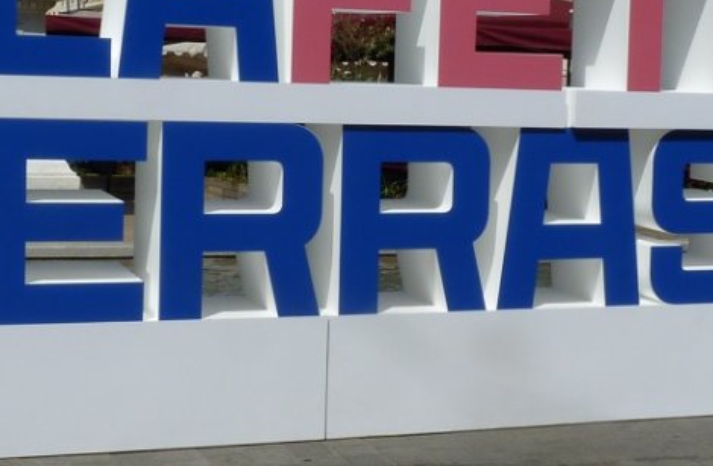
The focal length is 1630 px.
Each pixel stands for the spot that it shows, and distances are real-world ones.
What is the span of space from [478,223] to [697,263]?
154cm

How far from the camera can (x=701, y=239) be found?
9.16m

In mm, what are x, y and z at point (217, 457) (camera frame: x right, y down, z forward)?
(-637, 1034, 7713)

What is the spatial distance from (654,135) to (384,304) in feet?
5.61

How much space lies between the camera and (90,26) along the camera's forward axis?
51.2 feet

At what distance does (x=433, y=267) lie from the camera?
27.4 feet

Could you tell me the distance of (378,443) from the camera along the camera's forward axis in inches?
317

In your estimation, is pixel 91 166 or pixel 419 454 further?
pixel 91 166

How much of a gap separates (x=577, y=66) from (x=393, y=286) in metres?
4.39

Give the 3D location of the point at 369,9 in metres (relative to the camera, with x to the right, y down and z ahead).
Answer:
(0.06, -1.09, 7.98)

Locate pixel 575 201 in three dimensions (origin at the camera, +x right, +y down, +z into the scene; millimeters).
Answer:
(1181, -170, 8766)

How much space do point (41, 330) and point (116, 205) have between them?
2.13 feet

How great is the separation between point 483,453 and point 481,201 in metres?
1.26

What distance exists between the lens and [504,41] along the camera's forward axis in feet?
47.7

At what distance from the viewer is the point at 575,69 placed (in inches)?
350

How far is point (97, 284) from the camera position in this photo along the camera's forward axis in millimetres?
7680

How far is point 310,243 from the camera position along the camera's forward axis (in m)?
8.17

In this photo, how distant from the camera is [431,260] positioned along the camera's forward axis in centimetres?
837

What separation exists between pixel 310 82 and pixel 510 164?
1.17m

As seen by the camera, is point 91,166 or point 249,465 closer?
point 249,465
